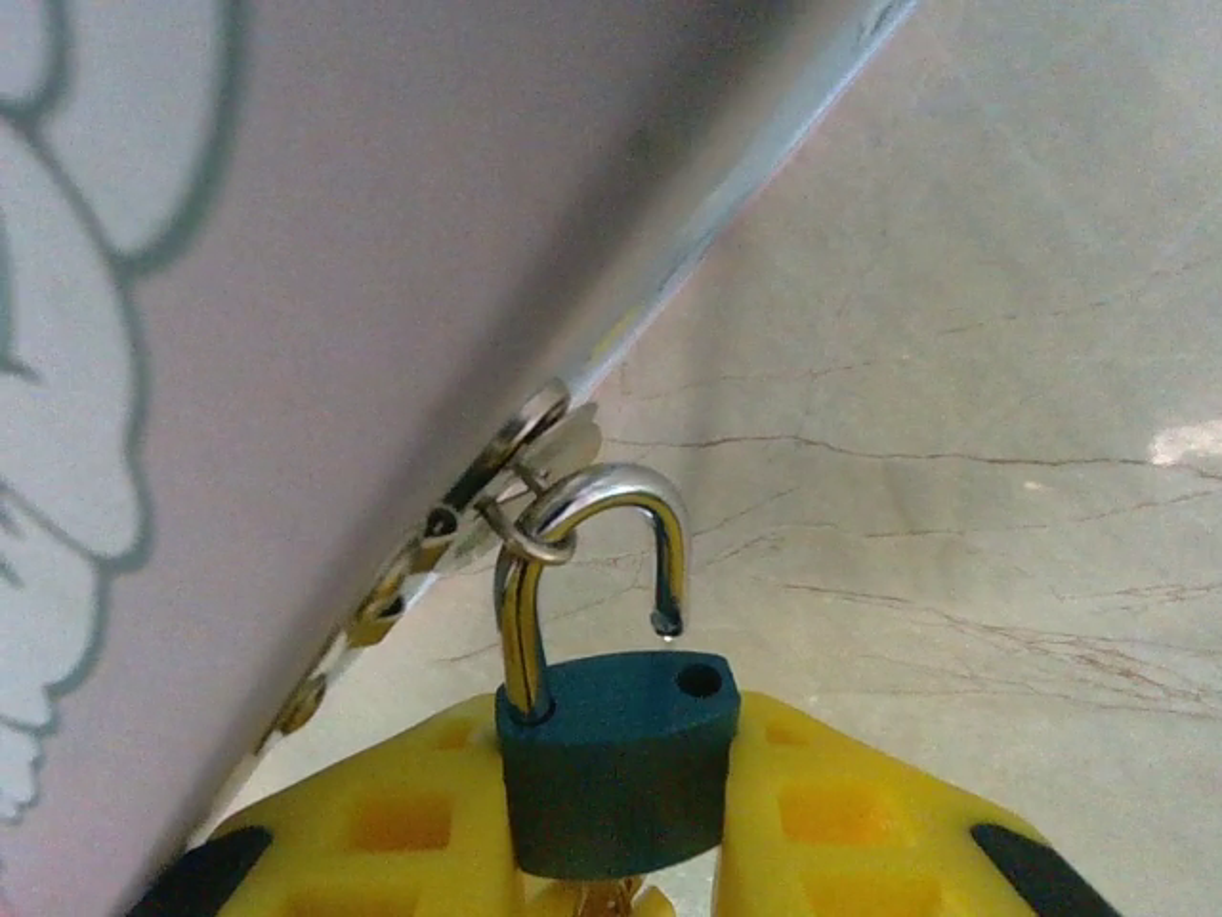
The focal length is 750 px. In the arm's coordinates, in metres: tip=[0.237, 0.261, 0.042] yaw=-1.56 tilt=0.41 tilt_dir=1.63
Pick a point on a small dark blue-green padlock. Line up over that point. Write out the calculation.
Small dark blue-green padlock: at (615, 755)
Going straight down, the gripper lands at: (692, 596)
Error right in the picture ≈ 0.006 m (as if seen from straight overhead; perspective puts the point's pixel left of the landing spot)
Error up in the picture ≈ 0.015 m (as if seen from straight overhead; perspective puts the point's pixel below the landing spot)
Picture right, in the arm's axes = (cos(yaw), sin(yaw)) = (cos(-1.56), sin(-1.56)) = (0.011, -1.000)
Picture up, in the arm's axes = (-sin(yaw), cos(yaw)) = (1.000, 0.011)
Move = error right × picture right + error up × picture up = 0.006 × (0.011, -1.000) + 0.015 × (1.000, 0.011) = (0.015, -0.006) m
Target = tip + move = (0.237, 0.261) + (0.015, -0.006) = (0.252, 0.255) m
Distance to move = √(0.015² + (-0.006)²) = 0.016 m
Lined up before the move (within 0.02 m)? 0.016 < 0.02, so yes
